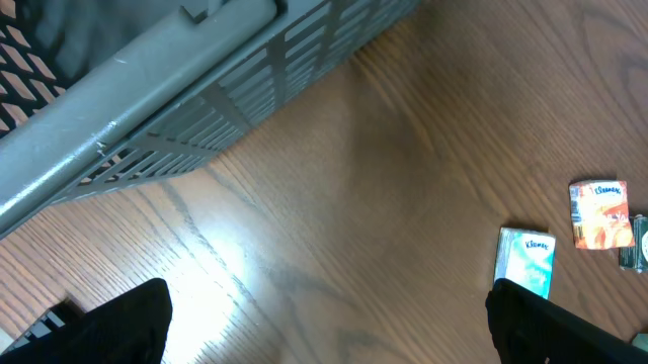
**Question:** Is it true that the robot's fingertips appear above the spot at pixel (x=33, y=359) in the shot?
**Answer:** Yes.

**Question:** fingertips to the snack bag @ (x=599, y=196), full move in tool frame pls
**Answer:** Right by 29.8 cm / down by 9.7 cm / forward by 24.2 cm.

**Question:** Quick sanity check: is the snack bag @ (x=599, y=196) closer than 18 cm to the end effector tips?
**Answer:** No.

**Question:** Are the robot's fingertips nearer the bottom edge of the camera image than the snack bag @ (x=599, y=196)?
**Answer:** Yes.

